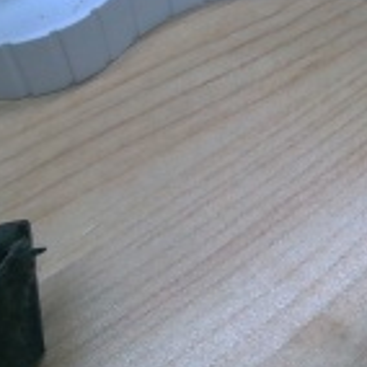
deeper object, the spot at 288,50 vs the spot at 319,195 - The spot at 288,50
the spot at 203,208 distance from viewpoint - 112 mm
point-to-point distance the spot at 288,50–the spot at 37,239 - 71 mm
